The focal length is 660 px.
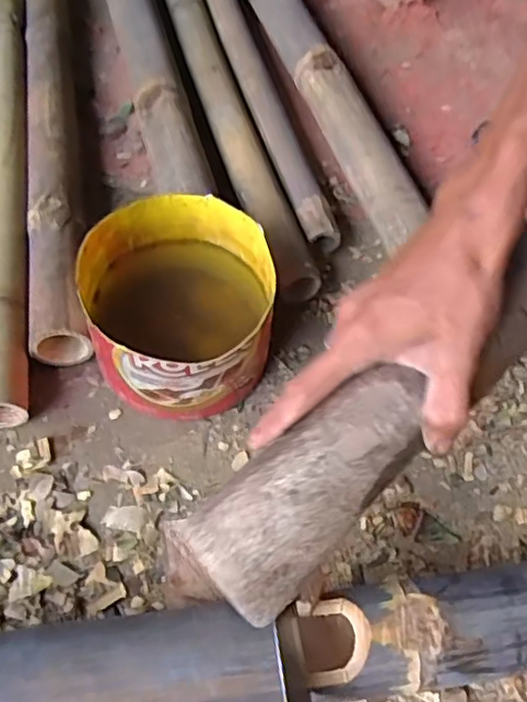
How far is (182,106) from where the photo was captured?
647 millimetres

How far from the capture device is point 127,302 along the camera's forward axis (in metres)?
0.545

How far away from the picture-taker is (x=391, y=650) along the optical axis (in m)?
0.366

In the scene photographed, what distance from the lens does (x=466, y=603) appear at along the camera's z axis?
0.383 metres

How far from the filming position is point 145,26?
2.248 feet

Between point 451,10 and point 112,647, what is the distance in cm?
78.2

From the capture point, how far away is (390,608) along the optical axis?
0.378 meters

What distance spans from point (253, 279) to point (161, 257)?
0.080 meters

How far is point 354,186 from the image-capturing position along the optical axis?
2.088 ft

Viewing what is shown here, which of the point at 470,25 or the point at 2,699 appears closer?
the point at 2,699

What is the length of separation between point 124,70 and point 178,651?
1.946 feet

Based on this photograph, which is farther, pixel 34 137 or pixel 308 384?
pixel 34 137

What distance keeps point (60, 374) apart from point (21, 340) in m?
0.042

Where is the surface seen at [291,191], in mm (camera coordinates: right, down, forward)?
(24, -142, 606)

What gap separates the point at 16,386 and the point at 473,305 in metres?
0.339

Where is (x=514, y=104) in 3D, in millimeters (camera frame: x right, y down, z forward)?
(119, -116, 325)

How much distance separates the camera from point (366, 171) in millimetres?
622

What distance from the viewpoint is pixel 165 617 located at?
371 millimetres

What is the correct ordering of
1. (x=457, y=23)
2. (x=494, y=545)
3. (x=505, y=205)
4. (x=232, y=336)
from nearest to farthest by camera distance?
(x=505, y=205) → (x=494, y=545) → (x=232, y=336) → (x=457, y=23)

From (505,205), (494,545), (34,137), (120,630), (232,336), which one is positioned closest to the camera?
(505,205)

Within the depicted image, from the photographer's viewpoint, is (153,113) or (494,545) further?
(153,113)

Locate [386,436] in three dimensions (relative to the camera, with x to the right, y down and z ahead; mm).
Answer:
(62, 44, 335)

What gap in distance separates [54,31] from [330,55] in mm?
297
